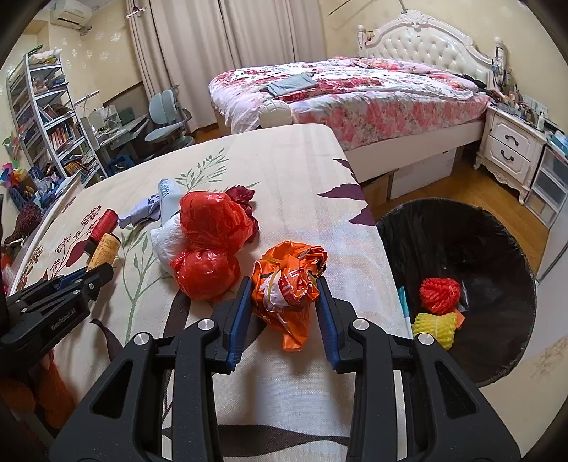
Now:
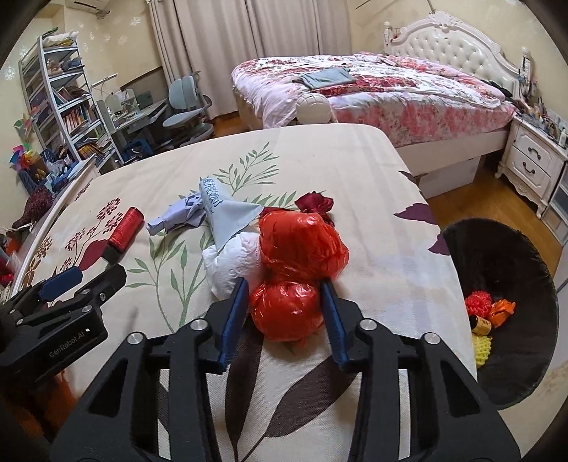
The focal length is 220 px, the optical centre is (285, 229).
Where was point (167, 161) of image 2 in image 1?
[140, 172]
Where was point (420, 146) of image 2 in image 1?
[388, 142]
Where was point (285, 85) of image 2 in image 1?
[251, 94]
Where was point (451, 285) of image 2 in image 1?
[373, 253]
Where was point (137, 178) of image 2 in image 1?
[116, 188]
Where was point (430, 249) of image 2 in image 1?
[350, 220]
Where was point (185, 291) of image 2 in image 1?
[143, 268]
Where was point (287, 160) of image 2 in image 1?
[235, 160]
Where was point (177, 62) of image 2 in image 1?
[157, 76]
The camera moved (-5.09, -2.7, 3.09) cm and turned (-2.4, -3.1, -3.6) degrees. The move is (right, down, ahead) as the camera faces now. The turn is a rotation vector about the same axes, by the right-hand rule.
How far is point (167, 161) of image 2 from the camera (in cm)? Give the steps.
In image 1: (140, 172)
Lens distortion: too large to triangulate
Depth by eye: about 34.6 cm
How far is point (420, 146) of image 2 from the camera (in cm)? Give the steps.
In image 1: (388, 142)
Lens distortion: too large to triangulate
Depth by eye: about 70.4 cm
